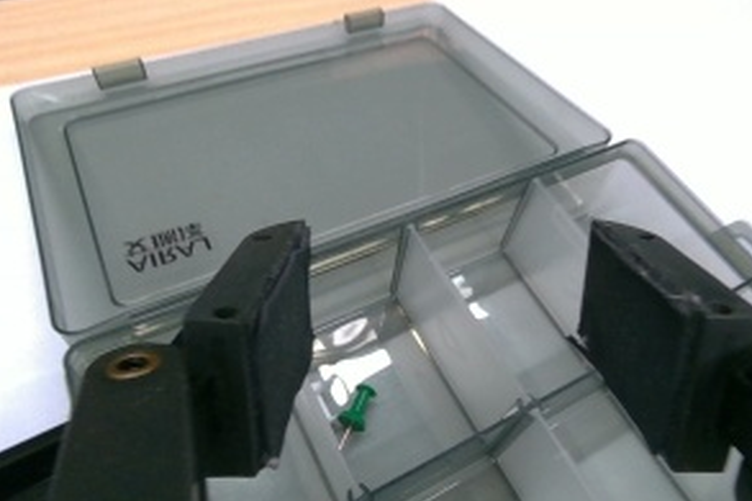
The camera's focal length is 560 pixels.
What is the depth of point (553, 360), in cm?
19.3
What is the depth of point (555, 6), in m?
0.309
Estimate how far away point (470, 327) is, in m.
0.153
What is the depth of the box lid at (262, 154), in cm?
21.6
